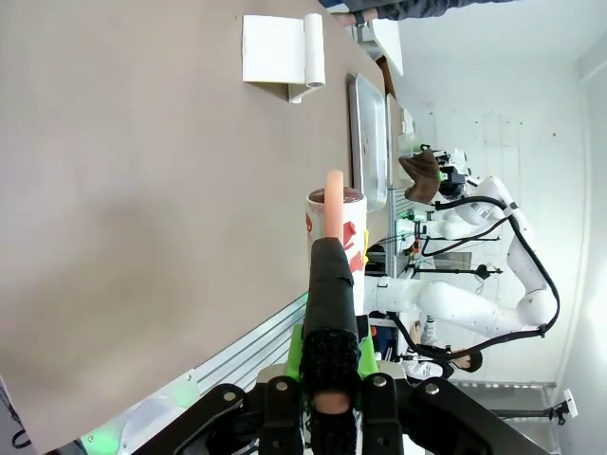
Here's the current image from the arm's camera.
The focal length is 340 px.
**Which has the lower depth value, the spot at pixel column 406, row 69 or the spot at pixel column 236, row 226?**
Between the spot at pixel column 406, row 69 and the spot at pixel column 236, row 226, the one closer to the camera is the spot at pixel column 236, row 226.

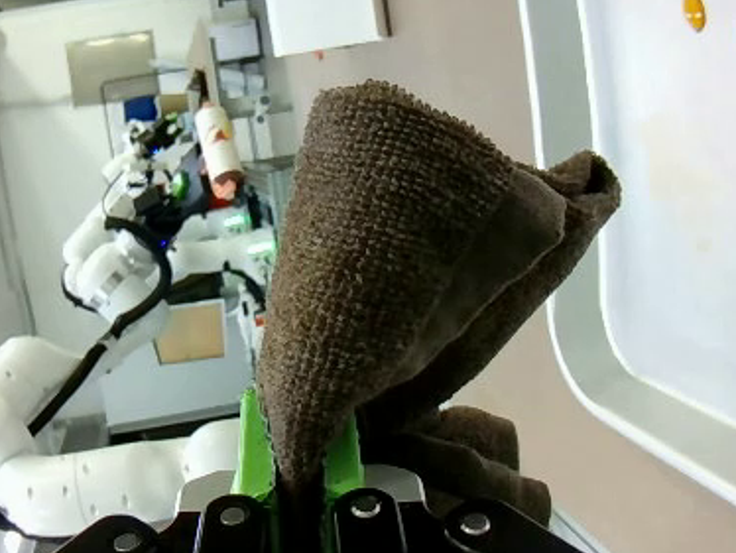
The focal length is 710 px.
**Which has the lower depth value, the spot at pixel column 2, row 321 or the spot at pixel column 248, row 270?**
Between the spot at pixel column 2, row 321 and the spot at pixel column 248, row 270, the one closer to the camera is the spot at pixel column 248, row 270.

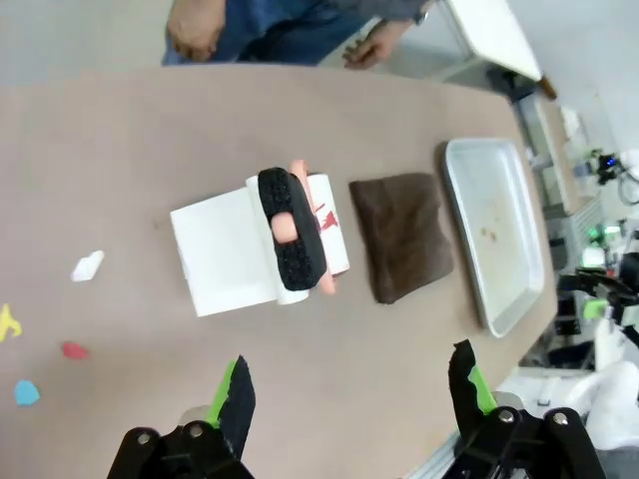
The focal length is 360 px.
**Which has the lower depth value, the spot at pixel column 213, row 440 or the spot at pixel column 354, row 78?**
Between the spot at pixel column 213, row 440 and the spot at pixel column 354, row 78, the one closer to the camera is the spot at pixel column 213, row 440.

